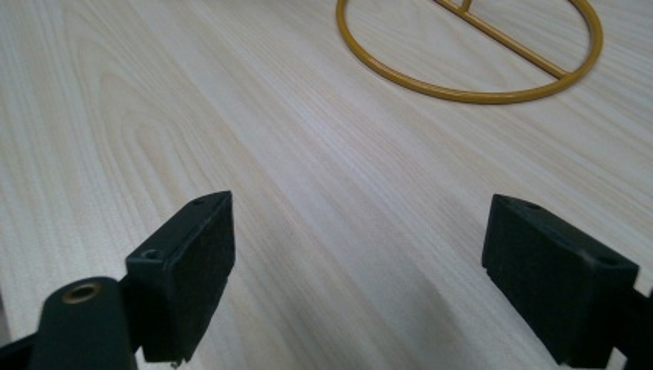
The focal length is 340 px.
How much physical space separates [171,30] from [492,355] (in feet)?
0.780

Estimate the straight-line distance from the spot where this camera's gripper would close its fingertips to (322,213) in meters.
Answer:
0.028

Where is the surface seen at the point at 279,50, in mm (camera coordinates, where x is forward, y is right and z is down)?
(198, -27, -80)

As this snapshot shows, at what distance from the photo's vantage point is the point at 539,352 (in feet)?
0.357

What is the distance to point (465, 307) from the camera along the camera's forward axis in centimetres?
11.6

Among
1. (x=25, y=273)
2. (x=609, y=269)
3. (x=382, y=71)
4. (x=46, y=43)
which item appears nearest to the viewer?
(x=609, y=269)

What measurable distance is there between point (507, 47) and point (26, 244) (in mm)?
259

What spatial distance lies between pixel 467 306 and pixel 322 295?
0.167 ft

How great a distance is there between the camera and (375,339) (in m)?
0.111

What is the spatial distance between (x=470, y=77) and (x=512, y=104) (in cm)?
2.6

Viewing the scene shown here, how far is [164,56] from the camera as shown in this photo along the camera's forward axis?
0.196 metres

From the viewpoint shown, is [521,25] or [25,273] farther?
[521,25]

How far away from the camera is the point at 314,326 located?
0.114m

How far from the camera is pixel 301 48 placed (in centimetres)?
19.8

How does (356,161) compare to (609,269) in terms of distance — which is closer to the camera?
(609,269)

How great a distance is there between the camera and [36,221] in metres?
0.139

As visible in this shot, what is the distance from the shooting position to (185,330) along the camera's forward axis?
6.7 centimetres

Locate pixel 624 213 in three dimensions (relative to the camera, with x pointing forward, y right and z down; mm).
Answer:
(138, 124, 12)

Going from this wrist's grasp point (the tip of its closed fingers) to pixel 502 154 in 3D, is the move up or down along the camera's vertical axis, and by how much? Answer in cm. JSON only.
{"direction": "up", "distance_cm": 2.0}

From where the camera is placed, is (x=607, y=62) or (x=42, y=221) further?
(x=607, y=62)

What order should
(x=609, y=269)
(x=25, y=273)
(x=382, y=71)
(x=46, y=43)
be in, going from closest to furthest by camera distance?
(x=609, y=269) → (x=25, y=273) → (x=382, y=71) → (x=46, y=43)

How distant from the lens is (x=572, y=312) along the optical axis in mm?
66

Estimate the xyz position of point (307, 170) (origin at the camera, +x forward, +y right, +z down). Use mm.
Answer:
(150, -8, -6)

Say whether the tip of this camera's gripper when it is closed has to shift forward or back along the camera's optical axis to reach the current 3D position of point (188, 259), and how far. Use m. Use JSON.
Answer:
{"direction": "back", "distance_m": 0.044}

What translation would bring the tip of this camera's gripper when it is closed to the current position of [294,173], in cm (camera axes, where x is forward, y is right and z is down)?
(3.7, -2.3, -1.2)

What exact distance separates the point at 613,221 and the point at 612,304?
0.322 feet

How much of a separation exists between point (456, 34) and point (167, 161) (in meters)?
0.181
